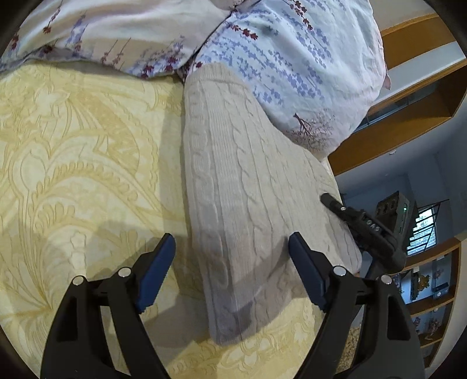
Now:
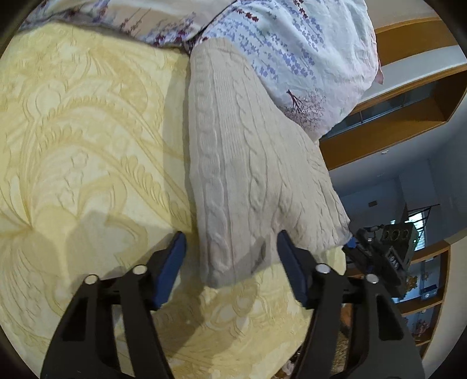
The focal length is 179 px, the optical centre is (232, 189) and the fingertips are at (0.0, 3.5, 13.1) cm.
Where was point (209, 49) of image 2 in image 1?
[203, 83]
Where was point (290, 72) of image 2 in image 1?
[297, 94]
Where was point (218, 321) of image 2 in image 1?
[228, 361]
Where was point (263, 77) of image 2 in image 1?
[267, 103]
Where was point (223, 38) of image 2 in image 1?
[219, 64]
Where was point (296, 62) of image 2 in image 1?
[302, 82]
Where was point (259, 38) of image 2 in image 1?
[260, 59]
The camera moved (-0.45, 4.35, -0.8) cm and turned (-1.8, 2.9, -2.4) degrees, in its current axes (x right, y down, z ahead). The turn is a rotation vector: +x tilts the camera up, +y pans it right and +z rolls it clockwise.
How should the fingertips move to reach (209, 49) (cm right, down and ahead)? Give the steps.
In image 1: (203, 83)
Lens distortion: too large to triangulate
Depth: about 15.3 cm
Right of the camera: about -2.6 cm
Down from the camera: about -15.6 cm
From the fingertips = (right, down, depth) - fingertips = (-2.6, -15.6, 15.3) - (0.0, 3.5, 13.1) = (-2.6, -19.1, 2.2) cm
Between the fingers? no
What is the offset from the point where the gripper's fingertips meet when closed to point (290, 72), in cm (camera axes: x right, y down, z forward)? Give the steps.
In image 1: (297, 94)
Lens distortion: too large to triangulate
Depth: about 21.9 cm
Right of the camera: about 8.8 cm
Down from the camera: about -17.9 cm
From the fingertips = (right, down, depth) - fingertips = (8.8, -17.9, 21.9) - (0.0, 3.5, 13.1) = (8.8, -21.4, 8.8) cm
Between the fingers? no
